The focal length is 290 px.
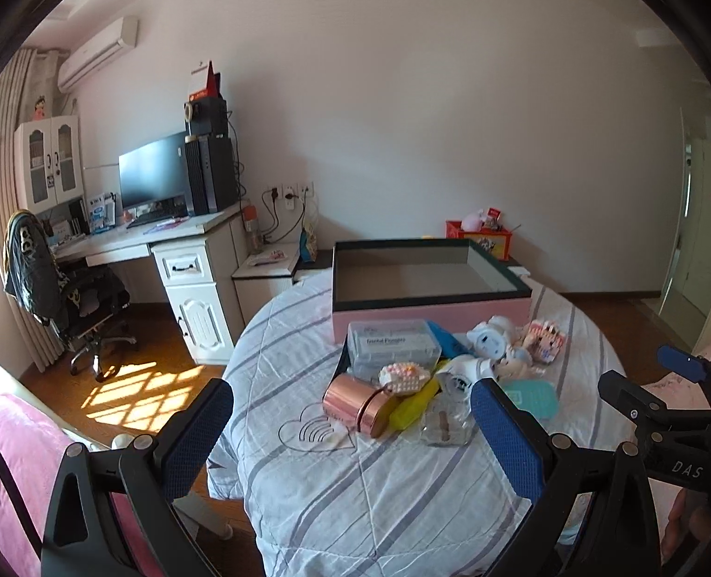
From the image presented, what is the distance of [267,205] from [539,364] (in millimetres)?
1491

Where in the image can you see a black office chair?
(77,289)

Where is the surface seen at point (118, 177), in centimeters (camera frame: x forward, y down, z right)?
(135.4, -78.8, -162.5)

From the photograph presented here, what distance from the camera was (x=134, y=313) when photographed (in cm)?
177.8

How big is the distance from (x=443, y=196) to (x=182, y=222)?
4.379 ft

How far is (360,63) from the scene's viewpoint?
116.7cm

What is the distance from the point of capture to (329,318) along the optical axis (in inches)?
16.17

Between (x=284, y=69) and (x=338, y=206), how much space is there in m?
0.854

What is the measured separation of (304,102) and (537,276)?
5.964ft

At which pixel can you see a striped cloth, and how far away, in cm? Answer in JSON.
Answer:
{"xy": [379, 493], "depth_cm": 17.9}

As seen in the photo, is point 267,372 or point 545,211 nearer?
point 267,372

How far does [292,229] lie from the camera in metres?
1.545

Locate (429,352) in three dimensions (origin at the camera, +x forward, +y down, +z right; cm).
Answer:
(27.5, 6.4, 7.4)

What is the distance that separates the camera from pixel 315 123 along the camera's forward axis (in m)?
1.313

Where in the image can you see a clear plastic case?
[393,344]

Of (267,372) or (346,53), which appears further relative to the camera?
(346,53)

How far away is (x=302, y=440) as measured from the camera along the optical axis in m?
0.228

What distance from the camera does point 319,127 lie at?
1323 mm

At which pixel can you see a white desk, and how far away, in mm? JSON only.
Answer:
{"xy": [187, 256], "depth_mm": 1045}

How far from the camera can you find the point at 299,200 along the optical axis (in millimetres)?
1476

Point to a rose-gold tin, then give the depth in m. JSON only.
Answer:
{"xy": [355, 405], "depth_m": 0.225}

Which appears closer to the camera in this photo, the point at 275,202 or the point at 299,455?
the point at 299,455
